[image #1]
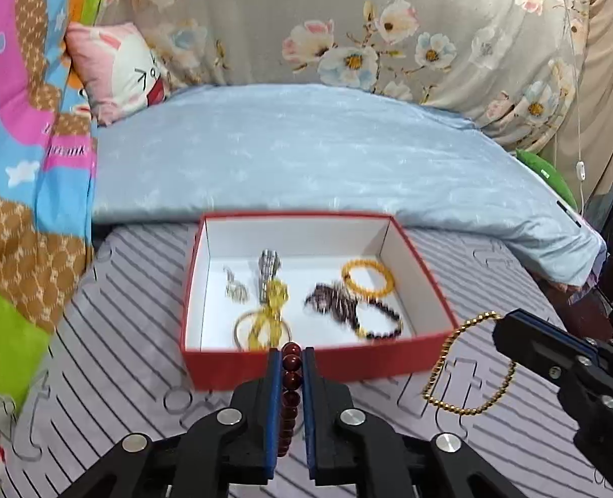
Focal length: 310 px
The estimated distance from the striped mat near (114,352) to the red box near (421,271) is 32.0 cm.
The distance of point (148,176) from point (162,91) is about 66.9 cm.
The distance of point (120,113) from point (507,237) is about 99.6 cm.
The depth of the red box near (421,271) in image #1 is 30.7 cm.
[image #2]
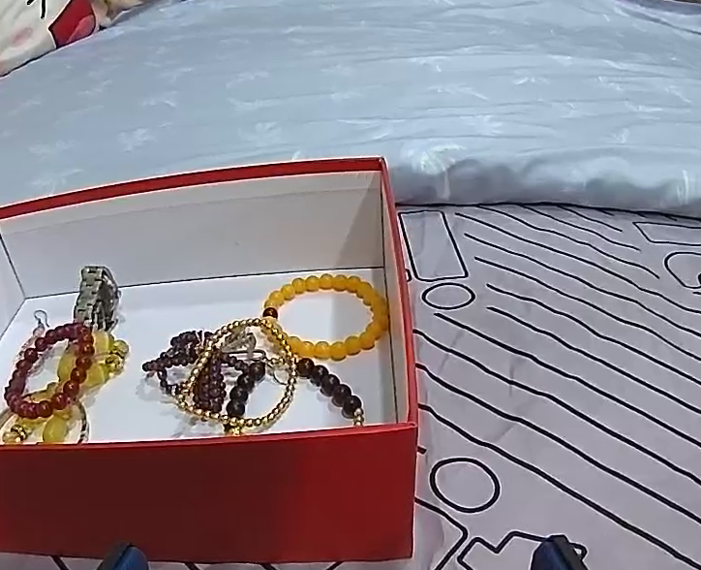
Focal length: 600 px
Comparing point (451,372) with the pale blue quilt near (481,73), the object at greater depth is the pale blue quilt near (481,73).
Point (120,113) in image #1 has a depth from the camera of 70.2 cm.
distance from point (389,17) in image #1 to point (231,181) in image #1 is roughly 92.2 cm
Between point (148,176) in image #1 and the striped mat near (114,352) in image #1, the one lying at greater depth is point (148,176) in image #1.
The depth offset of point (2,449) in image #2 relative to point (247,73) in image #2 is -42.1 cm.
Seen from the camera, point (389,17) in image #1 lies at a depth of 84.9 cm.
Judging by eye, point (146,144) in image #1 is 55.9 cm from the camera.
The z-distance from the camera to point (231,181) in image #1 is 45.7 cm.
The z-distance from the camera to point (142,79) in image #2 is 60.0 cm.
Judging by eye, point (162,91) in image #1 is 89.8 cm from the camera.
